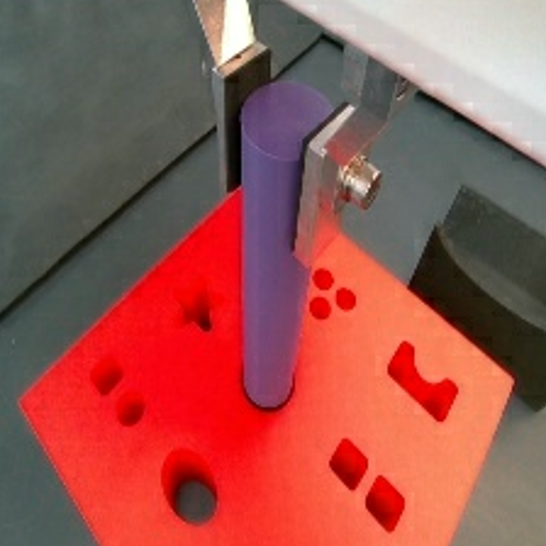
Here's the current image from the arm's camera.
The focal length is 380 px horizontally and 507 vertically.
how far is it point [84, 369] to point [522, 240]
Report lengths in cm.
36.3
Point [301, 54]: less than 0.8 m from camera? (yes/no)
yes
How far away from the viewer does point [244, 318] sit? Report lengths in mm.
192
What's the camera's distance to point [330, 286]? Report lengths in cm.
29.4
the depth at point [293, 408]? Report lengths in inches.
9.4
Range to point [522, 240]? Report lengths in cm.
34.5
